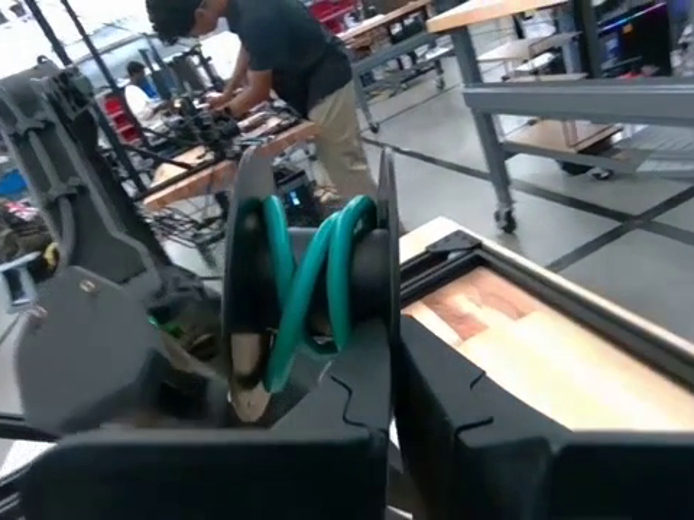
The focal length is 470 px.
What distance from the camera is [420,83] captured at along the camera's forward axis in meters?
5.95

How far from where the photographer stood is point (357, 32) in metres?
5.02

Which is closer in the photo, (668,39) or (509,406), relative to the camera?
(509,406)

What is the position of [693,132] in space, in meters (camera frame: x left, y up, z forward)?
(-1.007, 0.372, 1.357)

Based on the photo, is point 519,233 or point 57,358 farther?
point 519,233

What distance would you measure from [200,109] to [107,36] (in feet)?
9.55

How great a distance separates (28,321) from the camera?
0.698 ft

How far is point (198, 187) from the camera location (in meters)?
1.99

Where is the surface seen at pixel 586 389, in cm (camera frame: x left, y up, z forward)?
(-20.9, -11.3, 41.1)

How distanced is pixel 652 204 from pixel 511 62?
0.88m

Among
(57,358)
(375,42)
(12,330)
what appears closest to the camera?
(57,358)

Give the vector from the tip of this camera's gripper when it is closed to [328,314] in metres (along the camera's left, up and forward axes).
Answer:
(0.014, 0.004, 0.005)

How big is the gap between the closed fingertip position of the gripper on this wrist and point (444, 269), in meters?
0.54

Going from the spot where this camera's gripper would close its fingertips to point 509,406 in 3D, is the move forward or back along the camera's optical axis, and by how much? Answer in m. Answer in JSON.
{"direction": "back", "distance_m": 0.044}

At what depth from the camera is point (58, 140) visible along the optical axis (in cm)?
33.8

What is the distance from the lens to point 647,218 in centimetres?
193.5

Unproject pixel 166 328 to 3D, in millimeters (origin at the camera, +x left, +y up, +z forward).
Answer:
(109, -41, 281)

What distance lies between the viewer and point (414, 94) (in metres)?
5.64

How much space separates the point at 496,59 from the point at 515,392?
1794 millimetres

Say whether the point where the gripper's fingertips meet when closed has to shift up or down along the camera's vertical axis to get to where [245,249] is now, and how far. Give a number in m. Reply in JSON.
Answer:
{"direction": "up", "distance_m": 0.020}

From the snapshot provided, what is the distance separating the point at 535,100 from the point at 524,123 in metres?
0.47

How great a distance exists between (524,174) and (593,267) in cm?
111.4

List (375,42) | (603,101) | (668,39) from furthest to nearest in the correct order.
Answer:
1. (375,42)
2. (668,39)
3. (603,101)

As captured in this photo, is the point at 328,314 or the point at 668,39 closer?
the point at 328,314

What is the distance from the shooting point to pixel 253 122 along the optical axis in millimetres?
2323

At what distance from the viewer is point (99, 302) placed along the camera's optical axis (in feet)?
0.71

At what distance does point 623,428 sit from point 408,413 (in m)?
0.37
